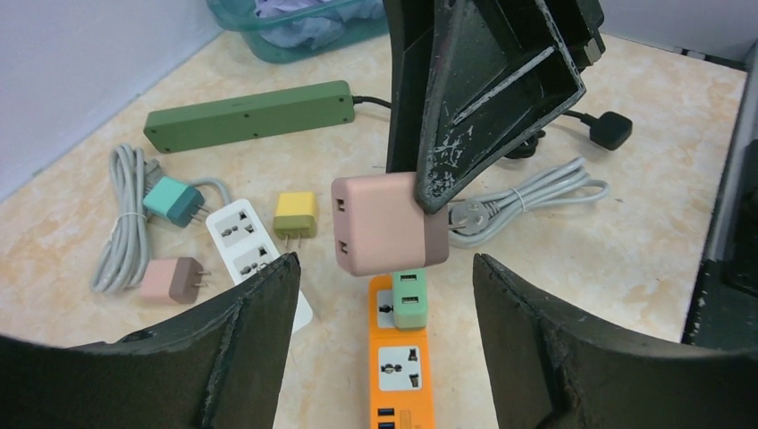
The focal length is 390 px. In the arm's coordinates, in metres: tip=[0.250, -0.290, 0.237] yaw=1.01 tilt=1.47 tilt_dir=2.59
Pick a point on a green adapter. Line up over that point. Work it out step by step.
Green adapter: at (411, 299)
Spot straight below the gripper: (386, 270)
Error right in the image ≈ 0.006 m
Error up in the image ≈ 0.044 m, ignoring height (the point only appears below the landing spot because of the viewpoint)
Image right, in the arm's axes = (cos(yaw), sin(yaw)) = (cos(1.01), sin(1.01)) = (0.532, 0.847)
Image up, in the arm's axes = (-sin(yaw), cos(yaw)) = (-0.847, 0.532)
Move = error right * image right + error up * image up = 0.006 * (0.532, 0.847) + 0.044 * (-0.847, 0.532) = (-0.034, 0.028) m
Goal = tip + move = (0.250, -0.290) + (-0.034, 0.028) = (0.216, -0.262) m
Length of the move = sqrt((-0.034)^2 + 0.028^2) = 0.044 m
Lined up to begin with (within 0.02 m)? 0.044 >= 0.02, so no
